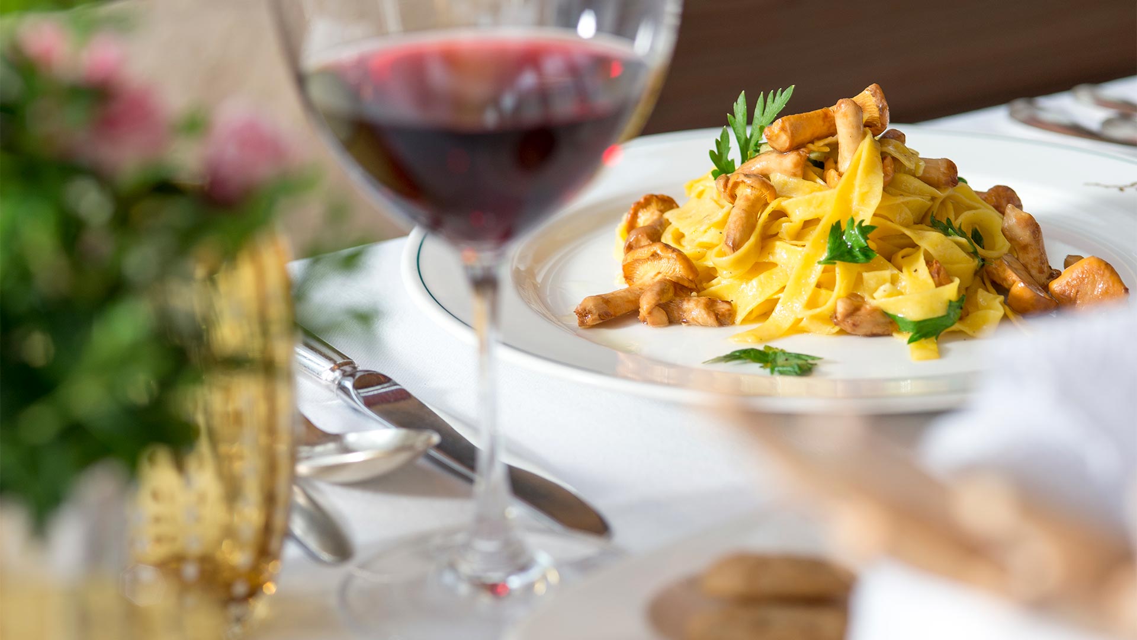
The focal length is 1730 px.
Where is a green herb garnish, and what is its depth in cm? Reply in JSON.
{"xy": [772, 360], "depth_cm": 61.1}
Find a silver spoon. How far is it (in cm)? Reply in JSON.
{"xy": [358, 452], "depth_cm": 53.1}
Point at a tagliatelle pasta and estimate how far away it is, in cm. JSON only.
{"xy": [838, 239], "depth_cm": 69.7}
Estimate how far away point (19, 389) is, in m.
0.39
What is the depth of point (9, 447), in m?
0.39
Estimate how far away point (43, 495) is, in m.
0.39
